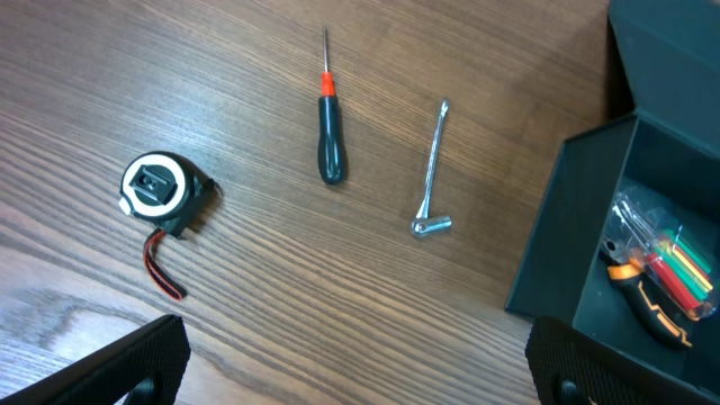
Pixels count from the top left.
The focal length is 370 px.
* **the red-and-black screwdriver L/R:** left
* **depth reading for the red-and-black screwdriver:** 30 cm
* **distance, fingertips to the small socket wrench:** 23 cm
